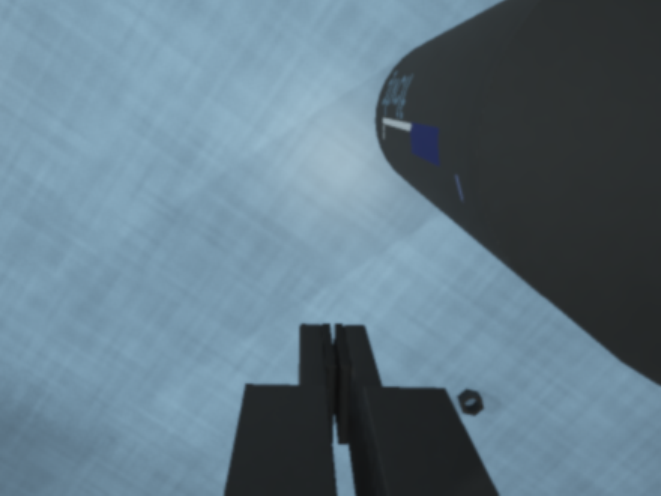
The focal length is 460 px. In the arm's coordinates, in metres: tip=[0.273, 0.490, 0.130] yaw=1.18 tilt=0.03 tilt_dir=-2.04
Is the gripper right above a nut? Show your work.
Nut: pixel (470, 408)
Going straight down, the gripper lands at: (324, 272)
Offset right in the picture ~ 0.068 m
Offset up in the picture ~ -0.062 m
Picture right, in the arm's axes = (cos(yaw), sin(yaw)) = (cos(1.18), sin(1.18)) = (0.381, 0.925)
Picture up, in the arm's axes = (-sin(yaw), cos(yaw)) = (-0.925, 0.381)
Move = offset right * picture right + offset up * picture up = 0.068 * (0.381, 0.925) + (-0.062) * (-0.925, 0.381) = (0.083, 0.039) m
New position = tip + move = (0.273, 0.490) + (0.083, 0.039) = (0.356, 0.529) m
Distance to move = sqrt(0.083**2 + 0.039**2) = 0.092 m
Lined up (within 0.02 m)? 0.092 >= 0.02, so no
